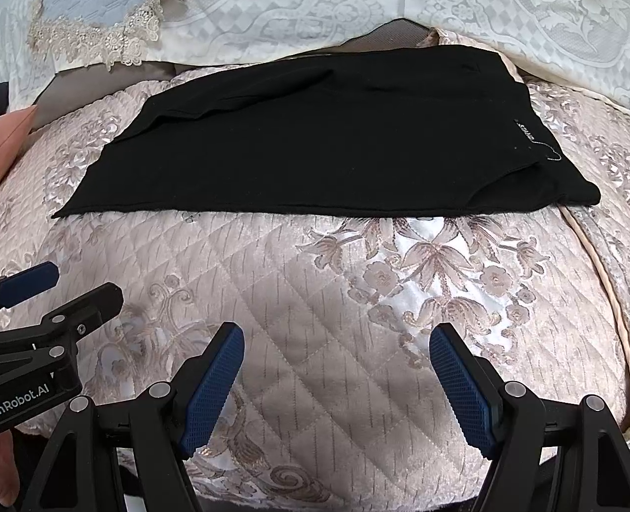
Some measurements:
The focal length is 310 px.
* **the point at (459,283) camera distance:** 18 cm.
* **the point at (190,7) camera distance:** 40 cm.
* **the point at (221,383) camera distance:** 9 cm.
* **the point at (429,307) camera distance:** 17 cm.
